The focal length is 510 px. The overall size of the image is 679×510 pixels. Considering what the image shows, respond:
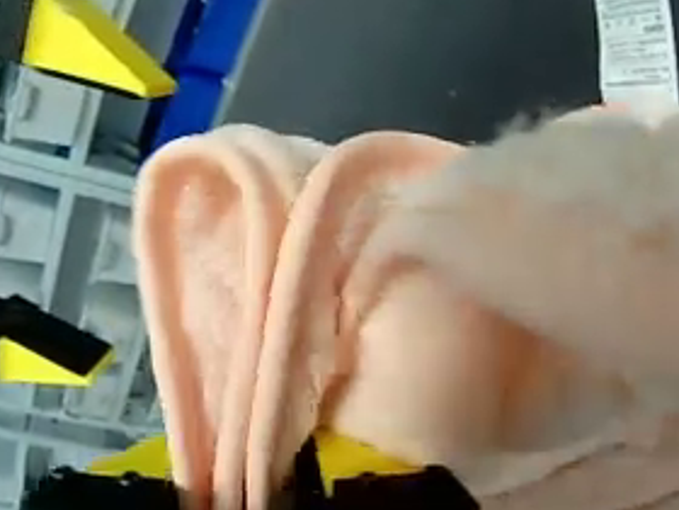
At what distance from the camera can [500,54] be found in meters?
0.217

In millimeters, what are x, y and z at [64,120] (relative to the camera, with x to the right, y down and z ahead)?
(-880, -445, 1445)

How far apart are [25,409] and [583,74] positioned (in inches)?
96.63

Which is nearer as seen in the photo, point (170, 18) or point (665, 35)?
point (665, 35)

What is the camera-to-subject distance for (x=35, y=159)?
1.461 metres

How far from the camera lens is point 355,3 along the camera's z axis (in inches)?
14.14

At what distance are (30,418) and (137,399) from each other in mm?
555

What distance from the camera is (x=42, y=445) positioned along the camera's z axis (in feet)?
6.615

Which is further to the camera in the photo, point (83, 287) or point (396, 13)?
point (83, 287)

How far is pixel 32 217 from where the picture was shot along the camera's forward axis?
159.3cm

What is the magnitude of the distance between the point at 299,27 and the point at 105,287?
5.458 feet

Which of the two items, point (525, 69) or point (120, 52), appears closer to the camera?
point (120, 52)

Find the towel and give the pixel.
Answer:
(267, 406)

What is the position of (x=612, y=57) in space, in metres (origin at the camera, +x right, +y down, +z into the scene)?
(0.104, -0.071, 0.160)

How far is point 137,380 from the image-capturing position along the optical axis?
2089 mm

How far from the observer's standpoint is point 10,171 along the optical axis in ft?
4.747

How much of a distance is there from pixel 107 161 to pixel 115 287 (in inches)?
19.75

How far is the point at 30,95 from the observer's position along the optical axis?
1.358 m
